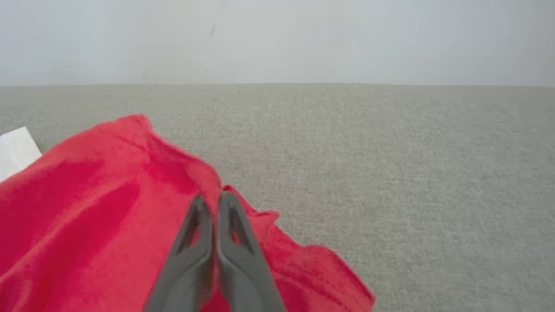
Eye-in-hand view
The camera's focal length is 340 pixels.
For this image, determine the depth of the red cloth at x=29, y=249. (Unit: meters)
0.133 m.
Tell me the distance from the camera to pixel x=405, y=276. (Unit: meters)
0.159 m.
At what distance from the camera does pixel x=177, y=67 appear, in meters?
0.530 m.
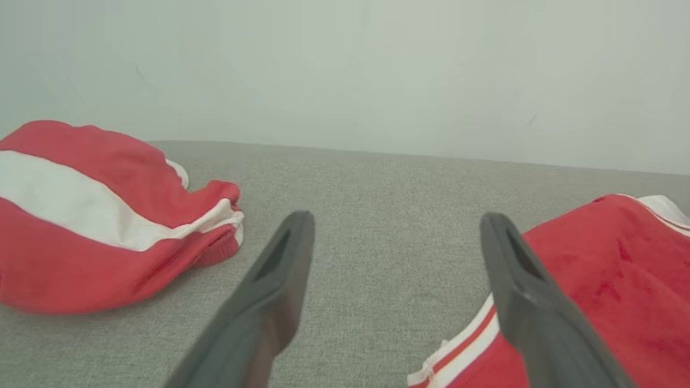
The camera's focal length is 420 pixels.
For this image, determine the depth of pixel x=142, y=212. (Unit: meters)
0.286 m.
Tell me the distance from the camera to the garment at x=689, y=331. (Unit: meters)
0.189 m.
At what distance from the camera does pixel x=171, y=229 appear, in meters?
0.277 m.
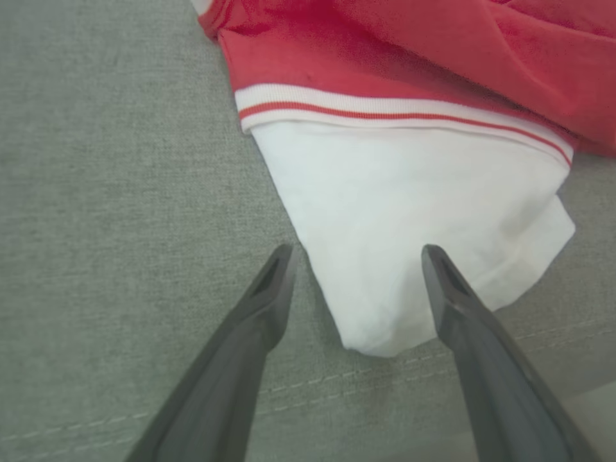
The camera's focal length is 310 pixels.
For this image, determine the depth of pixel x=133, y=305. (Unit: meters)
0.105 m.
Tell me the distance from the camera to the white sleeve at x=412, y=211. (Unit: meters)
0.125 m.
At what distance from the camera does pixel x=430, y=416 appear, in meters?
0.103 m.
